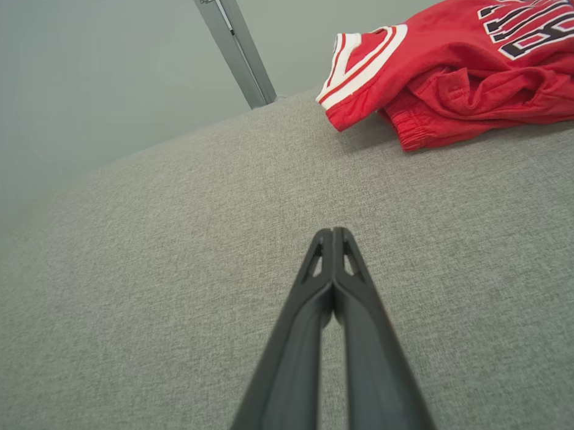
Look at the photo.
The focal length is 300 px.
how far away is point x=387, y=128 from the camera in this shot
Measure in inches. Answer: 9.9 inches.
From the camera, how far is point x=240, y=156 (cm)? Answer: 31.2 centimeters.
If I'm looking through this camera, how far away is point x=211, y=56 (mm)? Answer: 657 millimeters.
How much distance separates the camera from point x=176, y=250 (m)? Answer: 0.248 meters.
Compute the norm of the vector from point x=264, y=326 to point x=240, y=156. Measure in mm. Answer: 186 millimeters.
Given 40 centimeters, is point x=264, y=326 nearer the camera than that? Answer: Yes.
